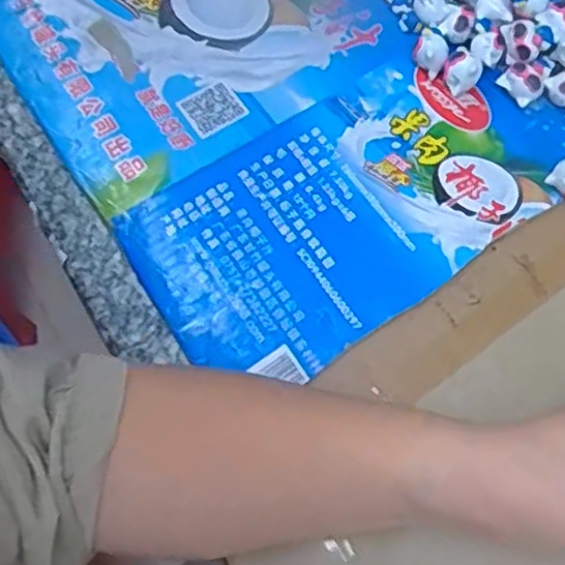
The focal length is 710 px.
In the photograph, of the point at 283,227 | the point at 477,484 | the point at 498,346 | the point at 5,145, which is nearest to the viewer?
the point at 477,484

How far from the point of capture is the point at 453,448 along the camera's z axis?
30.6cm

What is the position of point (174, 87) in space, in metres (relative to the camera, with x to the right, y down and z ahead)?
(-0.071, -0.128, 0.461)

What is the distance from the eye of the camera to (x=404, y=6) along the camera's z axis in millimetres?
455

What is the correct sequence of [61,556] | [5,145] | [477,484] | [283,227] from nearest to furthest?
[477,484]
[61,556]
[283,227]
[5,145]

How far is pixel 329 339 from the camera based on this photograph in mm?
384

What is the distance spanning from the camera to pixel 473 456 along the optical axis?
0.30 metres

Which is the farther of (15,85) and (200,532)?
(15,85)

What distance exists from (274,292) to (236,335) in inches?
1.24

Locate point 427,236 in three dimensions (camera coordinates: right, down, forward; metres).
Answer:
(0.083, -0.026, 0.398)

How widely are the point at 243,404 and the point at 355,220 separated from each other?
12.8 cm

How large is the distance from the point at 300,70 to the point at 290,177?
8.3cm

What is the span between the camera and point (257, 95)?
453mm

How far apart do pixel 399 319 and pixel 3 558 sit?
205mm

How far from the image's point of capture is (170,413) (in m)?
0.33

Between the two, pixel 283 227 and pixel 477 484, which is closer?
pixel 477 484

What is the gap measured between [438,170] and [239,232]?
0.407ft

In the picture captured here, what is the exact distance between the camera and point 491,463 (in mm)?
297

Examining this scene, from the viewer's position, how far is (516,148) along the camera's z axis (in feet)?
1.36

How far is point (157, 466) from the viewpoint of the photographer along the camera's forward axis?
323 millimetres

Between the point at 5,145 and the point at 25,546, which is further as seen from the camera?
the point at 5,145

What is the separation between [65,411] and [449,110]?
0.910 feet

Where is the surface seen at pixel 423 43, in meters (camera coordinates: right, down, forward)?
(0.088, -0.150, 0.424)
